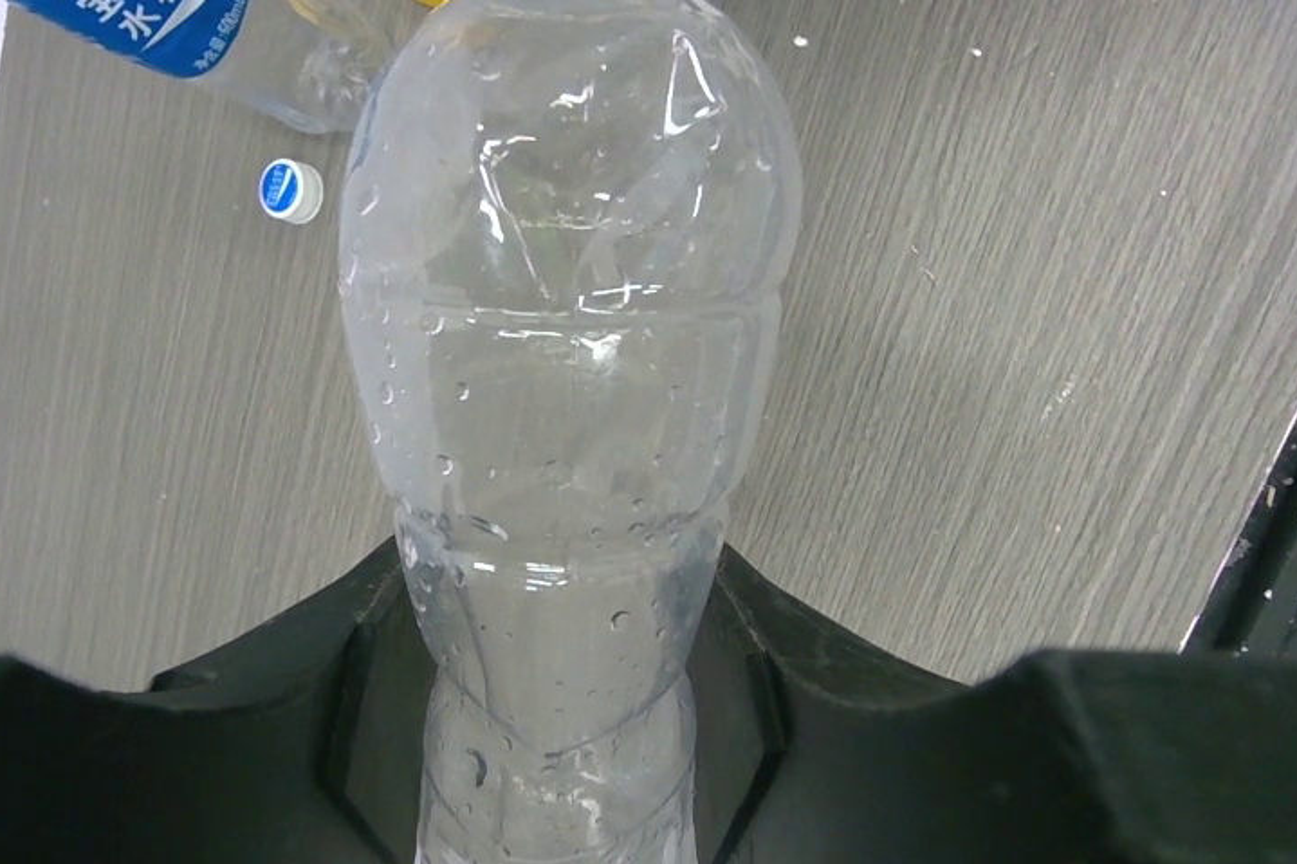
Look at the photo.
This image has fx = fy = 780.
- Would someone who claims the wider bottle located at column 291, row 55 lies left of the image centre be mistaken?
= no
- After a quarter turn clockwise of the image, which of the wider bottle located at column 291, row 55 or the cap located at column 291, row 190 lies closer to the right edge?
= the wider bottle
